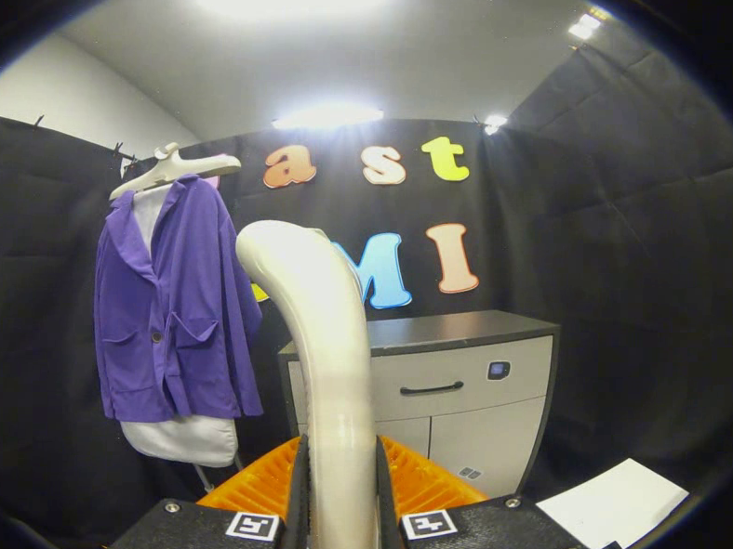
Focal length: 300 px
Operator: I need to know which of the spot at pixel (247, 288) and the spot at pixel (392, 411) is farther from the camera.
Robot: The spot at pixel (247, 288)
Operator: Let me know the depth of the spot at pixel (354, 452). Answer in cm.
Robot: ~9.8 cm
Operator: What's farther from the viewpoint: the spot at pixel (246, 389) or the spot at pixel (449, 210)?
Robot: The spot at pixel (449, 210)
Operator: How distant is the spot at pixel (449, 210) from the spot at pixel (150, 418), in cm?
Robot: ~117.5 cm
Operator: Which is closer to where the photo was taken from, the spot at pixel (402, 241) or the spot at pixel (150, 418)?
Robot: The spot at pixel (150, 418)
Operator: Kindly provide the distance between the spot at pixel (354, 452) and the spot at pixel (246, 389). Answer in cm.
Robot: ~48.1 cm
